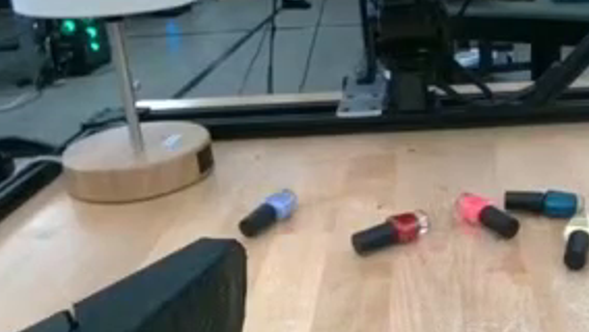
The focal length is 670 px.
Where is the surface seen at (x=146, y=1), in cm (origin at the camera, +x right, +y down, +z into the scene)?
(-12.2, -13.9, 58.5)

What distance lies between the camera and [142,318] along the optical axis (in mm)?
77

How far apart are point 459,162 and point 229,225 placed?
22.6 cm

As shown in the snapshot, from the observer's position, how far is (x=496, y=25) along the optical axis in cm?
101.6

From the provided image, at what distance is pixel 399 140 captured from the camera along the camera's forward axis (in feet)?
2.33

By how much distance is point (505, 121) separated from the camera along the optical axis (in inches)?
27.95

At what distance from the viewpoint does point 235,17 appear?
507.1 centimetres

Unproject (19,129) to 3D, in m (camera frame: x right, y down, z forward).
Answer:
(-1.366, -0.191, 3.650)

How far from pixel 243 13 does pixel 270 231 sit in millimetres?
4683

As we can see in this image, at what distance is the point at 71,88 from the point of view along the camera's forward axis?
4.38 metres

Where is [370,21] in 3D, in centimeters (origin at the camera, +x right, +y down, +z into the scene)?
(8.4, -15.9, 73.0)

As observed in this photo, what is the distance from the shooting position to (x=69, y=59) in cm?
446.3

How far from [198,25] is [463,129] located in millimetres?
4530

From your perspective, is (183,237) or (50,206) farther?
(50,206)

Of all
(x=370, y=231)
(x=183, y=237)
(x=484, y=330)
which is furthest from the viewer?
(x=183, y=237)

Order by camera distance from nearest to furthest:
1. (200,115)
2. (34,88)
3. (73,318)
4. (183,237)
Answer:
(73,318) → (183,237) → (200,115) → (34,88)

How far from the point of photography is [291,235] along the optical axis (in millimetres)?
538

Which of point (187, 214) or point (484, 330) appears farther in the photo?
point (187, 214)

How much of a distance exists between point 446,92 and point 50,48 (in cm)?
406.0

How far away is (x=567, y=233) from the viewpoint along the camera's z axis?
0.48 meters

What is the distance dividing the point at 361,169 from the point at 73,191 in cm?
26.7

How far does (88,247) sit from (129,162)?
0.10 meters

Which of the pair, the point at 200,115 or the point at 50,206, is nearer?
the point at 50,206
